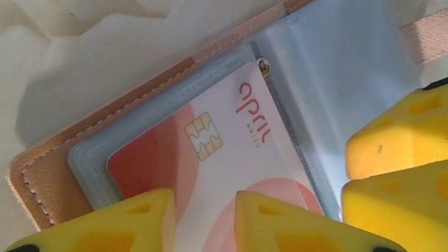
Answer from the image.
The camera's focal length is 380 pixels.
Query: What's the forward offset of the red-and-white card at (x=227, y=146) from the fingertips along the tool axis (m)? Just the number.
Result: 0.018
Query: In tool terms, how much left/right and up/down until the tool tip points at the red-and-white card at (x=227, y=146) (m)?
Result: right: 0.006, up: 0.006
